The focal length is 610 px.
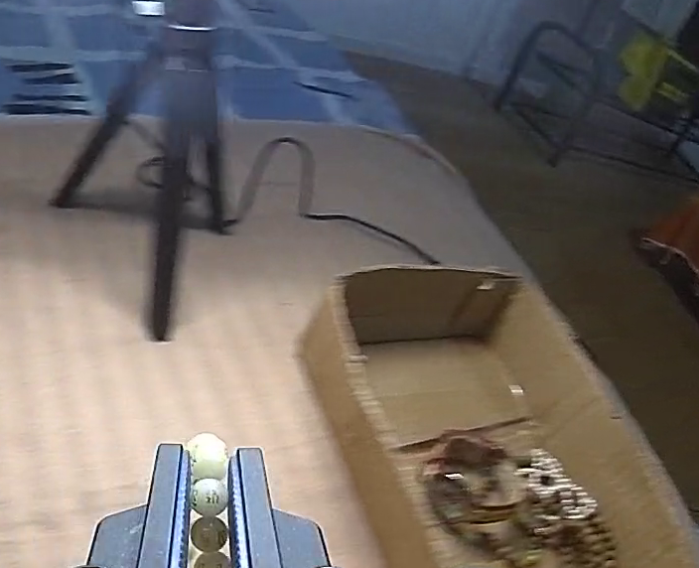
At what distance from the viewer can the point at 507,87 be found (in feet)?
6.50

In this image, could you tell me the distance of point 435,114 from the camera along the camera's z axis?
1770 millimetres

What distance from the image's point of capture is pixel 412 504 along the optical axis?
0.855 ft

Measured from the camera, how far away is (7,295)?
1.045 ft

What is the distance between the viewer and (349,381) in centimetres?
30.6

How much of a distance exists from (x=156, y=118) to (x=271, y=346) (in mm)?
268

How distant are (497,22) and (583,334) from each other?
1.36 meters

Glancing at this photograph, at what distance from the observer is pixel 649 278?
158.5 centimetres

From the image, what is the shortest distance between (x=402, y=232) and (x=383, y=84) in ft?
4.51

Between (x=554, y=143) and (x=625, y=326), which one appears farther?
(x=554, y=143)

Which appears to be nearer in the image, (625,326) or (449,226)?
(449,226)

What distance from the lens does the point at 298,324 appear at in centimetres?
40.3

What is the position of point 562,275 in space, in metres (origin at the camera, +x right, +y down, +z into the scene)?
(0.501, -0.023, 1.367)

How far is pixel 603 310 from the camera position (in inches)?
52.63

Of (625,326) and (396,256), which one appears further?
(625,326)

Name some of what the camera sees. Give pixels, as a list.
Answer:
- bead bracelet [208, 545]

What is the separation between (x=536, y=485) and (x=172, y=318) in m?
0.25

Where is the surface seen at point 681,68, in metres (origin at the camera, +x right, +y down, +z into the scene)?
(1.296, -0.794, 1.961)
